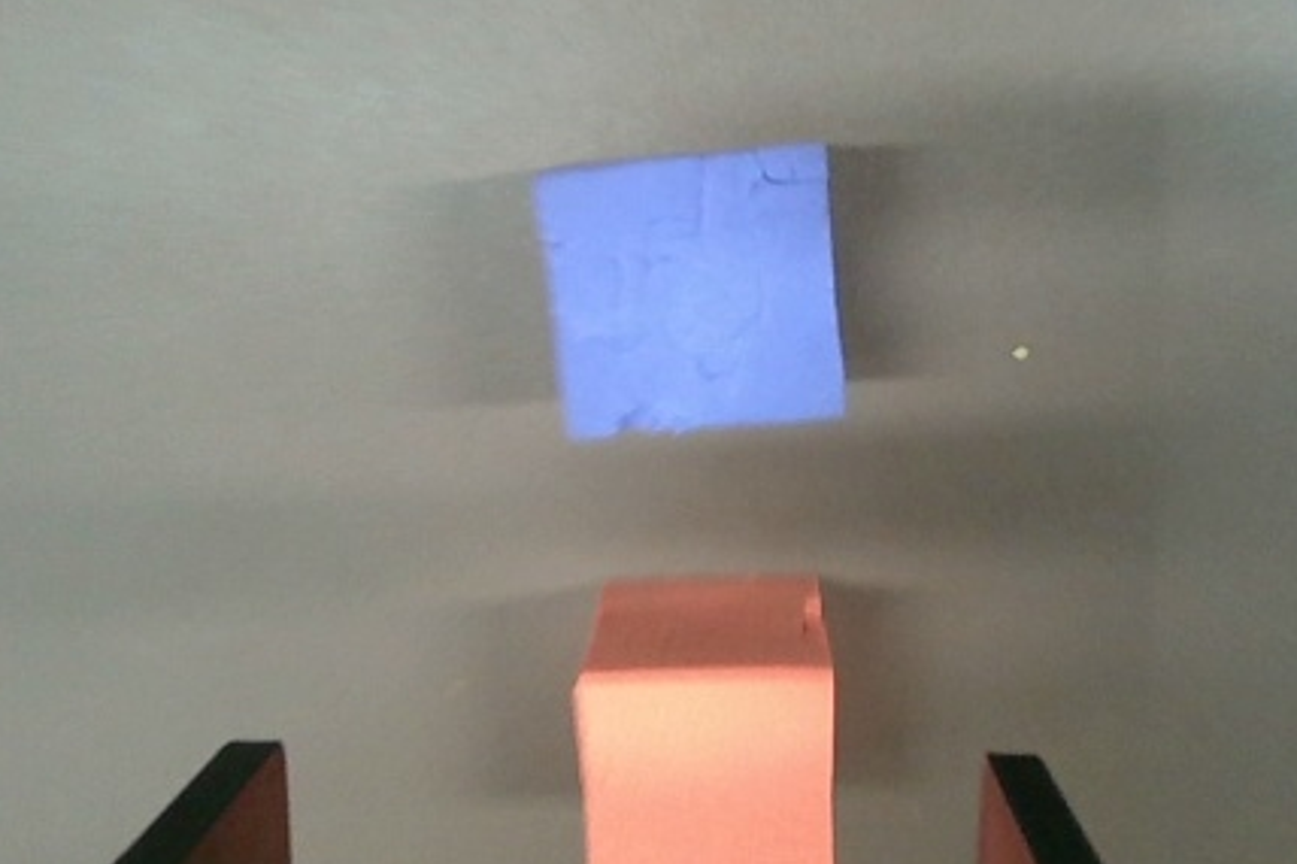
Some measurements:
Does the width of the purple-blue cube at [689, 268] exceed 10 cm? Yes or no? No.
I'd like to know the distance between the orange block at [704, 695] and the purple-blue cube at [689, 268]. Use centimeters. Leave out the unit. 9.7
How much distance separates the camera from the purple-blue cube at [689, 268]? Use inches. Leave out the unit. 9.8
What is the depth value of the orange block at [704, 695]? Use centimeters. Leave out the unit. 26.6
